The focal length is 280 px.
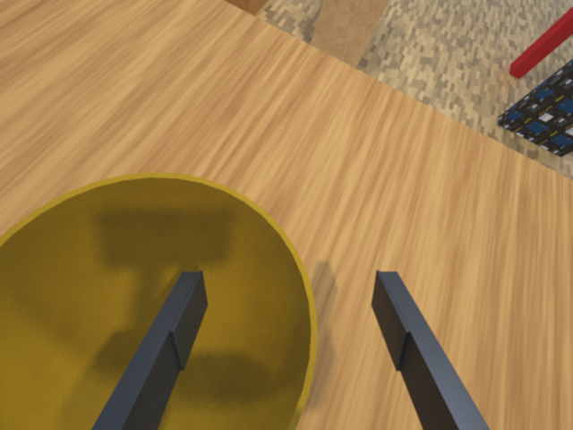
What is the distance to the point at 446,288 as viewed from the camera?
21.4 centimetres

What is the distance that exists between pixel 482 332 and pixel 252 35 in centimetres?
32.9

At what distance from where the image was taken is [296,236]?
0.206m

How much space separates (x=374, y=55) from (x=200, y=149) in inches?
72.24

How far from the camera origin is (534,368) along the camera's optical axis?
204 mm

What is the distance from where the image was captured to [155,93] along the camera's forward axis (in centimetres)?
22.9

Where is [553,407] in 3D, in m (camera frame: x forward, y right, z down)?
(0.196, 0.189, 0.136)

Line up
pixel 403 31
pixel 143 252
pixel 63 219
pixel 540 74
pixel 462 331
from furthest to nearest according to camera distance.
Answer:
1. pixel 540 74
2. pixel 403 31
3. pixel 462 331
4. pixel 143 252
5. pixel 63 219

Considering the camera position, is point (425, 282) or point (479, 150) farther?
point (479, 150)

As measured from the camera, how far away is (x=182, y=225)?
16.8 cm

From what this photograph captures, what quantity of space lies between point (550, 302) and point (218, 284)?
0.267 meters

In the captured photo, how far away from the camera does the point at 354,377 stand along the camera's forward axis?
17.8 centimetres

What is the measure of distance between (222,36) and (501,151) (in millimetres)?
303

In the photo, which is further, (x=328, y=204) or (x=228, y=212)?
(x=328, y=204)

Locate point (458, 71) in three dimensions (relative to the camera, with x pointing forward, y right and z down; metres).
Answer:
(1.795, 1.115, -0.930)

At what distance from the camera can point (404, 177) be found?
247 millimetres

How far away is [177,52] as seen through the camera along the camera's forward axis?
250 mm
